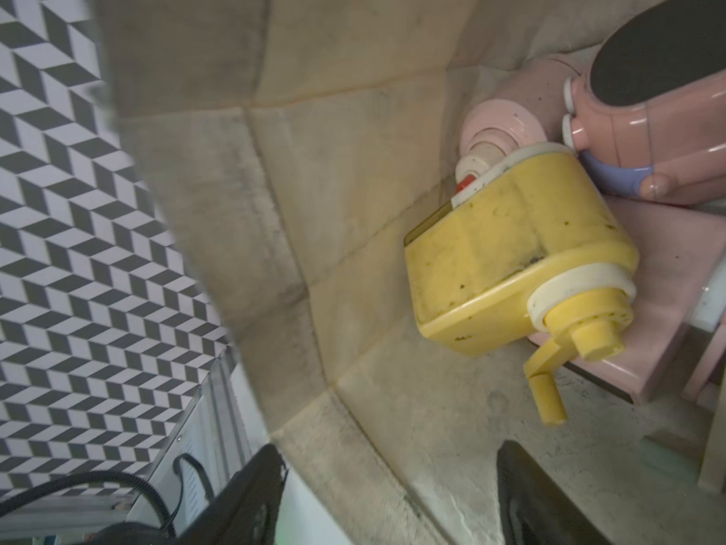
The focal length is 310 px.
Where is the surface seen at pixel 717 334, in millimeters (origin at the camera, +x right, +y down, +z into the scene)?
(140, 23, 121)

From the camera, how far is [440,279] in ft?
0.473

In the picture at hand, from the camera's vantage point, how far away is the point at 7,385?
37.7 cm

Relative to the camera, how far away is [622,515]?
134 mm

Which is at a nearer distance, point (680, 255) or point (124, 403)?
point (680, 255)

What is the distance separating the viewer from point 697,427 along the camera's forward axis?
134 millimetres

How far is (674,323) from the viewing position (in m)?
0.119

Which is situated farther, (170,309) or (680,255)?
(170,309)

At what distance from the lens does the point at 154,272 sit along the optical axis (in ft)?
1.367

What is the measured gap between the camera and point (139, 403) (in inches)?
18.20

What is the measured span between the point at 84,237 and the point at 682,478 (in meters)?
0.541

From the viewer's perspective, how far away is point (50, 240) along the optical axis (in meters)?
0.350

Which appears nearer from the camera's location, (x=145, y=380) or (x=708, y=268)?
(x=708, y=268)

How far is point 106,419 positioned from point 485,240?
0.582m

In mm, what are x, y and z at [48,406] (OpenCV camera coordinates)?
(-431, 171, 407)

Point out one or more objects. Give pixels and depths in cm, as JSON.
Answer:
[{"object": "pink sharpener", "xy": [669, 94], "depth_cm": 11.8}, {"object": "yellow sharpener", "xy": [514, 250], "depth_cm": 12.4}]

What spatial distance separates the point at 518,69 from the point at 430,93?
0.073 m

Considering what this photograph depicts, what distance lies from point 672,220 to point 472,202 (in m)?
0.082
